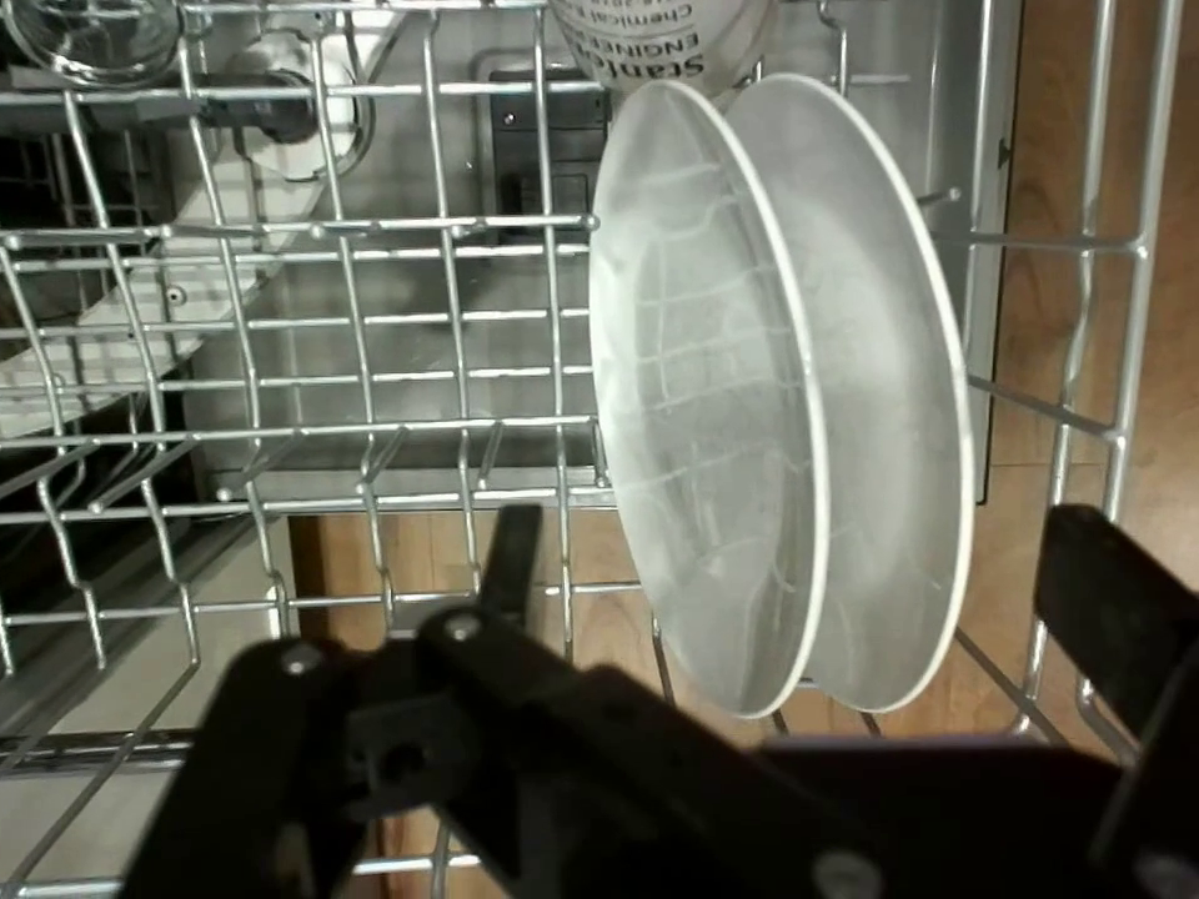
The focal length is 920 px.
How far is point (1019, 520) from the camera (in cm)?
100.6
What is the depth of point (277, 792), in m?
0.086
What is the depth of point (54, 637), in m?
0.461
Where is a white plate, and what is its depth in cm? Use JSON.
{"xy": [712, 520], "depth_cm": 31.7}
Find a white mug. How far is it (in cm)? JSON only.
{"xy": [640, 41], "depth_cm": 29.6}
